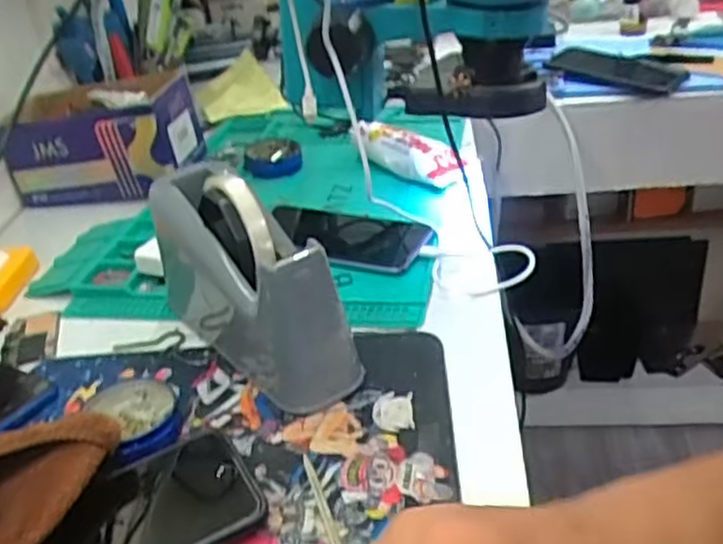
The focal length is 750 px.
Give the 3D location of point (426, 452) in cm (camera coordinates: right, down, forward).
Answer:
(3.8, 10.5, 44.0)

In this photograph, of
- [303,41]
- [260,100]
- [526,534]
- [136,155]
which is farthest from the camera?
[260,100]

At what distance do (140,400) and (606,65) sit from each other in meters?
0.839

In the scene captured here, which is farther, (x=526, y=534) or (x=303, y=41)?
(x=303, y=41)

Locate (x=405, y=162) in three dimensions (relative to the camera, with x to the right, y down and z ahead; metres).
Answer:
(0.045, -0.112, 0.771)

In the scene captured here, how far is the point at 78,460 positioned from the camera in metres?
0.409

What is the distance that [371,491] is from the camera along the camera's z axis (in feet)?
1.372

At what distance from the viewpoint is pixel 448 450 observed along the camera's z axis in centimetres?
44.1

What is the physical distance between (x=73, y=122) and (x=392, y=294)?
1.324 ft

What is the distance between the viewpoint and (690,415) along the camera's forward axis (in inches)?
55.80

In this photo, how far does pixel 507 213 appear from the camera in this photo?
4.114ft

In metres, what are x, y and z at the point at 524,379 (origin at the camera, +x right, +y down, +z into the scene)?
(0.303, 0.199, 1.396)

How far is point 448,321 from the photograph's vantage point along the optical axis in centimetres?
57.7

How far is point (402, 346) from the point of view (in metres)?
0.529

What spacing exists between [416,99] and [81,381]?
1.132 feet

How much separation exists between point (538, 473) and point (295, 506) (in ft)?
3.678

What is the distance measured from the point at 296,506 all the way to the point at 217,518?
13.6 cm

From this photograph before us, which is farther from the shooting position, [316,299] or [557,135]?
[557,135]

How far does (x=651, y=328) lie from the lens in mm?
1527

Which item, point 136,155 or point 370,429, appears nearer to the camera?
point 370,429

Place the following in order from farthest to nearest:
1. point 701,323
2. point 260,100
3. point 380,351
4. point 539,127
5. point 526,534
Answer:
point 701,323
point 260,100
point 539,127
point 380,351
point 526,534

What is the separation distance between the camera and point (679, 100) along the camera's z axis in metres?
0.890

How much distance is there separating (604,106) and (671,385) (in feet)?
2.356
